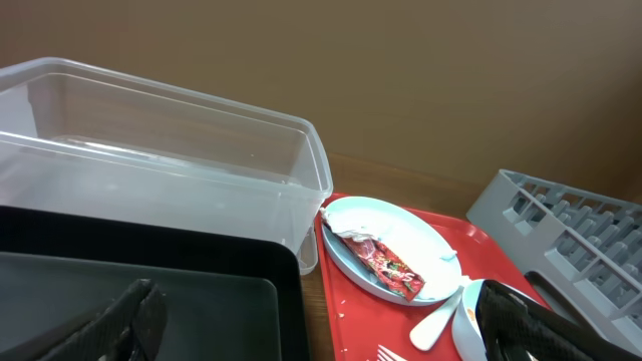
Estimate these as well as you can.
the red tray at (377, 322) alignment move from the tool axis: 2.2 inches right / 7.5 inches down.
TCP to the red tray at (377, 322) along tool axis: 6.0 inches.
